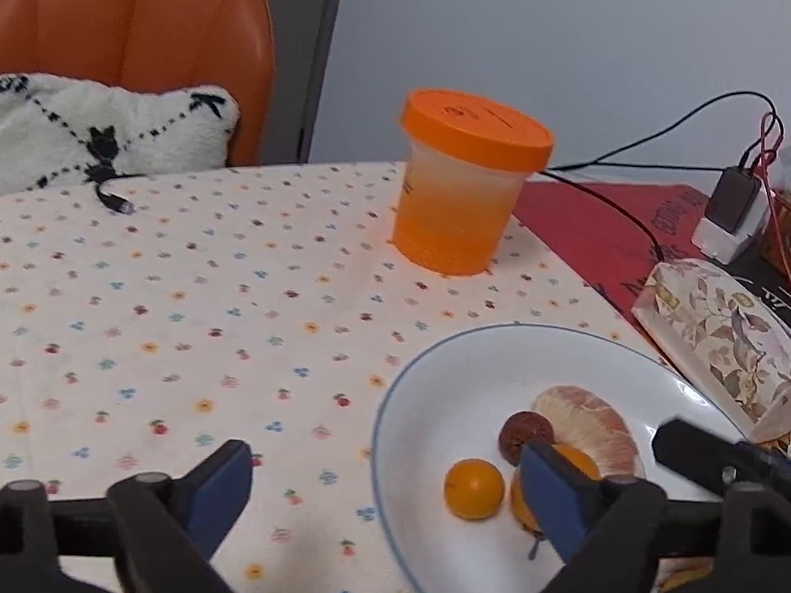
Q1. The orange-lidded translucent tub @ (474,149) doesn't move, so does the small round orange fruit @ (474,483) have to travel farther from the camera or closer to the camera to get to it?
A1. farther

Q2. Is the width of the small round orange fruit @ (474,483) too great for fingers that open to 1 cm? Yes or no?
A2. Yes

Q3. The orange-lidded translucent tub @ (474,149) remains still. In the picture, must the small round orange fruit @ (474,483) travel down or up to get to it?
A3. up

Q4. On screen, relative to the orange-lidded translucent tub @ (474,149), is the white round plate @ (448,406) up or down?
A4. down

